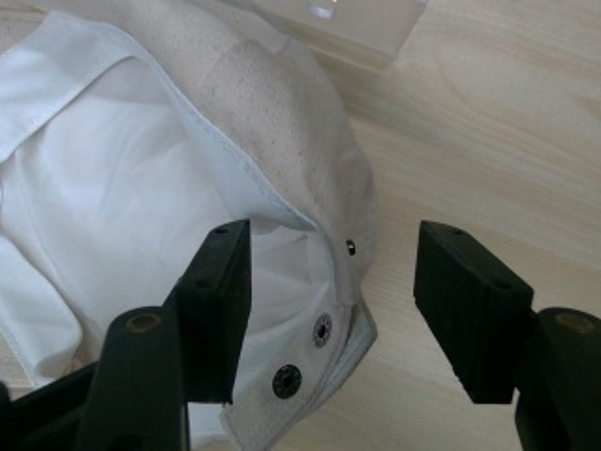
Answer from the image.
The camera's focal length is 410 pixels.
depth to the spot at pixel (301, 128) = 8.5cm
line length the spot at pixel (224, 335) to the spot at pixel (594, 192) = 19.1cm
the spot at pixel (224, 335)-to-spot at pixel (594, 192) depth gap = 11.4cm
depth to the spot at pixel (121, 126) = 19.2cm
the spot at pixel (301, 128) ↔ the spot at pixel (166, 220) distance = 13.0cm
